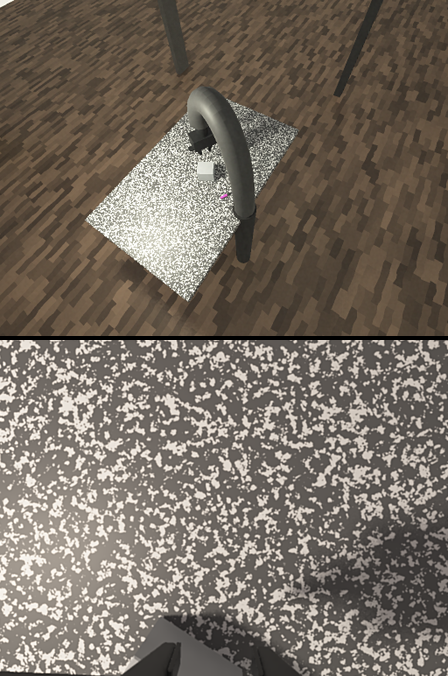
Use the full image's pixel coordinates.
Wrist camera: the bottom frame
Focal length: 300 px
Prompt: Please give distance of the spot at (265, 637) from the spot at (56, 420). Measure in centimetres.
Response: Looks like 20.5 centimetres.

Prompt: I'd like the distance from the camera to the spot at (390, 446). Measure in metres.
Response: 0.199 metres or so.

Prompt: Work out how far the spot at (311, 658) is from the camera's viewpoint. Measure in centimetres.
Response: It's 19.7 centimetres away.

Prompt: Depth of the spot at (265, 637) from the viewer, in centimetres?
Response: It's 19.8 centimetres away.

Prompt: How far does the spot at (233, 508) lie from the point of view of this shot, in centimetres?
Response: I'd estimate 20.0 centimetres.

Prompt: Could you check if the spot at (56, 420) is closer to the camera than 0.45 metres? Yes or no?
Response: yes

